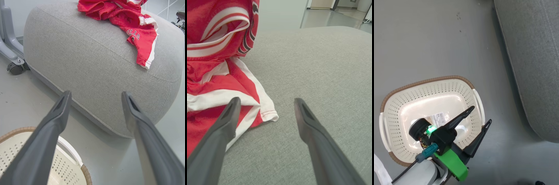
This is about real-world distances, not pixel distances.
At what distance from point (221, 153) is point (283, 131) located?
131 mm

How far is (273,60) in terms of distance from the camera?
0.327m

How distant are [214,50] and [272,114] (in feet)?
0.399

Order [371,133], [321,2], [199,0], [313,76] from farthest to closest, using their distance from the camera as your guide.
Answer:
[321,2] > [313,76] > [371,133] > [199,0]

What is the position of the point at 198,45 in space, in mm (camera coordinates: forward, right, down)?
(163, -104, -61)

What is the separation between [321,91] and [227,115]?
0.225 metres

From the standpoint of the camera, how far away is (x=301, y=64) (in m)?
0.339

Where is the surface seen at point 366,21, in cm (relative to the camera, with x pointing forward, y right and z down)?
(317.2, 192.2, -157.8)

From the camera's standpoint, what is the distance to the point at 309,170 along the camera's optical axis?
0.173 m

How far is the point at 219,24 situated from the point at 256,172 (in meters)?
0.187

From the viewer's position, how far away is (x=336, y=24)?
267.9cm

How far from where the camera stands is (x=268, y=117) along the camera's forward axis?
0.197 meters

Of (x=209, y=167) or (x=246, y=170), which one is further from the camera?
(x=246, y=170)

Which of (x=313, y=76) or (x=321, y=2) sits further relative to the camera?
(x=321, y=2)

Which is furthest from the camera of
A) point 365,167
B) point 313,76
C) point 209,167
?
point 313,76

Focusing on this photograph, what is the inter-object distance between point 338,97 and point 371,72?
182 mm

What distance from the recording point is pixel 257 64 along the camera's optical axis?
0.988 feet

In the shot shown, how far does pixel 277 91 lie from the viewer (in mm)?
250

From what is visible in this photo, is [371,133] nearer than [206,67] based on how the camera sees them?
No

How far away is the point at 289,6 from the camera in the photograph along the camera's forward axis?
2.840 ft

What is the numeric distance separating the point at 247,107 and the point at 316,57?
271 mm

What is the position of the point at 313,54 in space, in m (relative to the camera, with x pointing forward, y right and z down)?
(0.392, 0.093, -0.107)

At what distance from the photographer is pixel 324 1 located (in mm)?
3438
